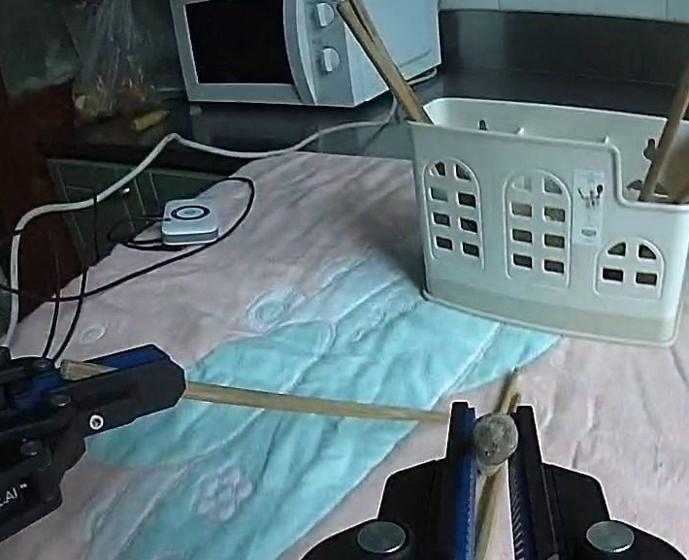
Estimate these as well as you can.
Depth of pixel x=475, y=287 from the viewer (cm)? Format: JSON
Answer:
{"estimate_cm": 42.4}
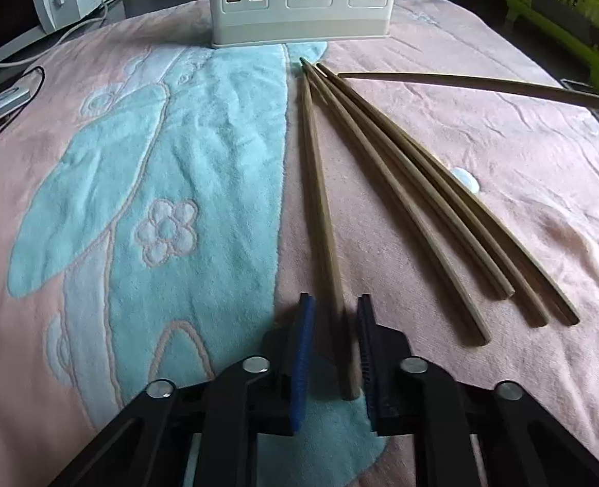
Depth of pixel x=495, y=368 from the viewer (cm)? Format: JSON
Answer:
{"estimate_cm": 11.2}
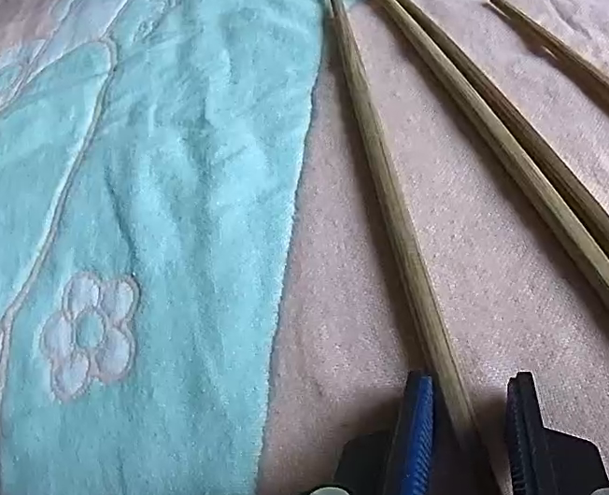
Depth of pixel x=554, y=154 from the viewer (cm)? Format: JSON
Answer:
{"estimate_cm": 15.5}
